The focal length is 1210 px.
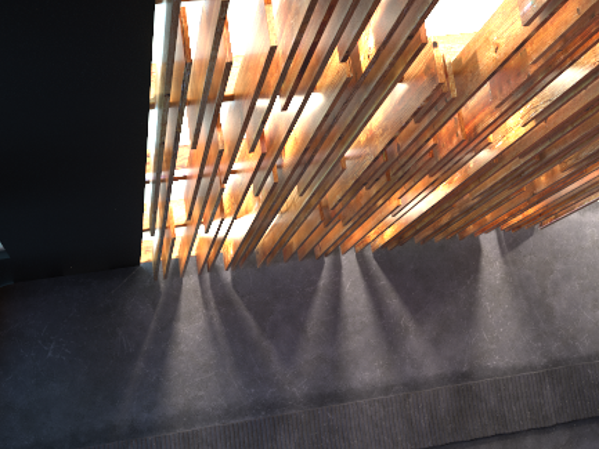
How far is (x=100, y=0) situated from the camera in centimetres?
373

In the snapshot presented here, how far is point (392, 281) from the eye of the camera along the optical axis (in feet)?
33.9

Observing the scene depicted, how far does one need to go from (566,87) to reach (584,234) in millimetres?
5468

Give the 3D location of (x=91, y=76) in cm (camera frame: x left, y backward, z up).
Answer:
(77, -452, 55)

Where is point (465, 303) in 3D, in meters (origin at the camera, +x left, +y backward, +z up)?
(-1.41, -10.37, -0.66)

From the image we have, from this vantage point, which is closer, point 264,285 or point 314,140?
point 314,140

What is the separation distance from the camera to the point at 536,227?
10.6 metres

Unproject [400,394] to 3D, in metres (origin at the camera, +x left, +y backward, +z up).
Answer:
(-0.83, -10.15, -1.37)

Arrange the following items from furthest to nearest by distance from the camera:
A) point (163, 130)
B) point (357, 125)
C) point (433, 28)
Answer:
1. point (433, 28)
2. point (357, 125)
3. point (163, 130)

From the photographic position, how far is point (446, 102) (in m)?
5.31

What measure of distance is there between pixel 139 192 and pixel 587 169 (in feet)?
9.73

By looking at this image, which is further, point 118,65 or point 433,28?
point 433,28

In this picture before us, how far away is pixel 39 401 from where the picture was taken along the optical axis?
32.2ft

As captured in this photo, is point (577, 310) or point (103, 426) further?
point (577, 310)

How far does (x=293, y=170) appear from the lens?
20.4ft

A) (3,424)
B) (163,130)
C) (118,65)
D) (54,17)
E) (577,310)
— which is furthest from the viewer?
(577,310)

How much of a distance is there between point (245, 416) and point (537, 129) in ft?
14.7

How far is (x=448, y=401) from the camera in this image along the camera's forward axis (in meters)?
10.2

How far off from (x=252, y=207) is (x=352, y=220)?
110 centimetres

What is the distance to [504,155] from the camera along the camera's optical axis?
6951mm

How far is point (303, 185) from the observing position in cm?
684

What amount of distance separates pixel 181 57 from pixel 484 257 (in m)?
6.58

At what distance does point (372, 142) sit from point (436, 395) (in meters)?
4.42
